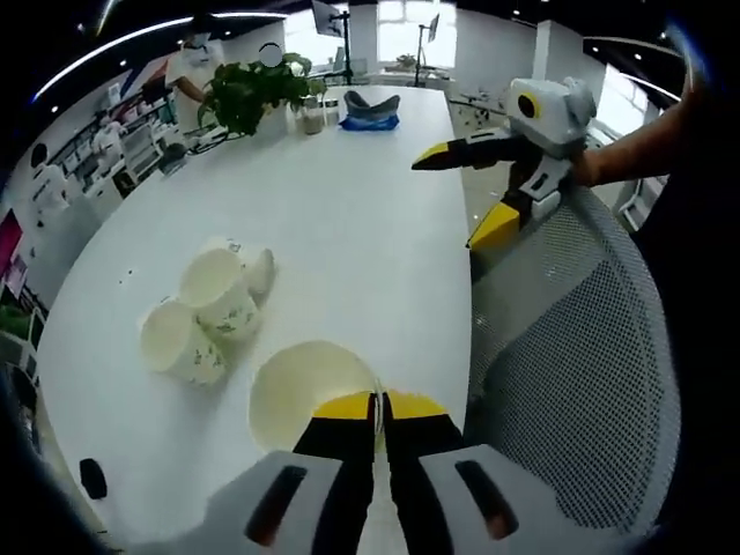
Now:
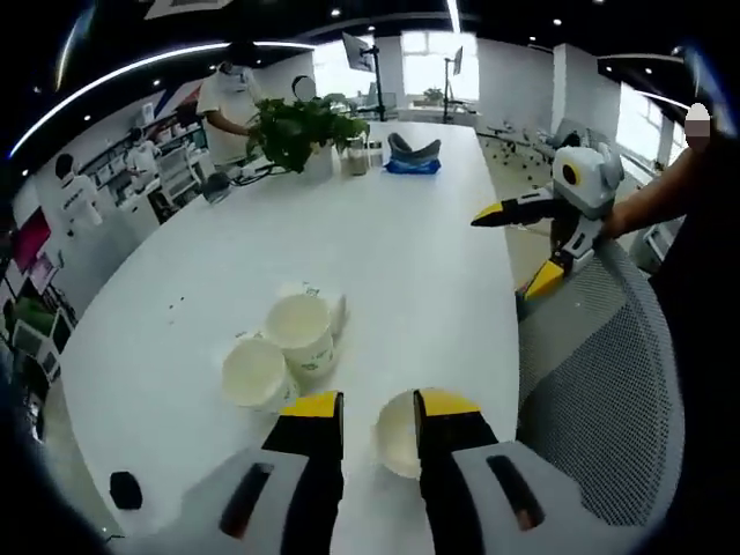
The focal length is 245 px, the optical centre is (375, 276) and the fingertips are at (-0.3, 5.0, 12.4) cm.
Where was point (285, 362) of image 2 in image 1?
[196, 323]
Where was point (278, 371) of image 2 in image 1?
[183, 332]
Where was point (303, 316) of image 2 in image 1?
[215, 272]
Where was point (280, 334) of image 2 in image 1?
[191, 293]
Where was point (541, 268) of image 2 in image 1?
[491, 210]
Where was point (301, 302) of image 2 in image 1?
[215, 257]
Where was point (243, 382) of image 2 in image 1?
[158, 346]
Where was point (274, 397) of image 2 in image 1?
[181, 361]
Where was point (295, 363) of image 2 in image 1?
[209, 325]
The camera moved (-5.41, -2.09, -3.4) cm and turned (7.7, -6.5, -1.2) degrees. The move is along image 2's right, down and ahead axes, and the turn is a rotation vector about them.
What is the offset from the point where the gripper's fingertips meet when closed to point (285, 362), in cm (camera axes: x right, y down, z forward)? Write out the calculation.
Same point in image 1: (196, 323)
Lens distortion: too large to triangulate
Depth ≈ 21.1 cm
Right of the camera ≈ -8.5 cm
Down from the camera ≈ 8.1 cm
Offset = (right, down, depth) - fingertips = (-8.5, 8.1, 21.1) - (-0.3, 5.0, 12.4) = (-8.2, 3.1, 8.7) cm
Between the fingers? no
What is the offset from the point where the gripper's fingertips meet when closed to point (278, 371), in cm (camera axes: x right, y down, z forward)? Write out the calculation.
Same point in image 1: (183, 332)
Lens distortion: too large to triangulate
Depth ≈ 20.2 cm
Right of the camera ≈ -9.0 cm
Down from the camera ≈ 8.8 cm
Offset = (right, down, depth) - fingertips = (-9.0, 8.8, 20.2) - (-0.3, 5.0, 12.4) = (-8.7, 3.8, 7.8) cm
Between the fingers? no
